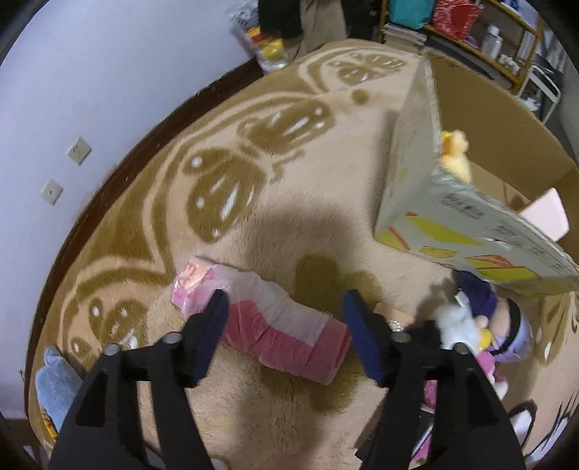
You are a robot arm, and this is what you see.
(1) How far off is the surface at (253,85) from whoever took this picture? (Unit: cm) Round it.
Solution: 29 centimetres.
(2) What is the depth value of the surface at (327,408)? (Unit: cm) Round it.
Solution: 13 centimetres.
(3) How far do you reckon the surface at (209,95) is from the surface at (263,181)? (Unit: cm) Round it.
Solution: 101 centimetres.
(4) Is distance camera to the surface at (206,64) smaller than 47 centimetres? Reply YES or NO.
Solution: NO.
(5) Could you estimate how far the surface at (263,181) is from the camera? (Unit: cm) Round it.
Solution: 21 centimetres.
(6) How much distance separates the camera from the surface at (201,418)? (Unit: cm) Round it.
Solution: 13 centimetres.
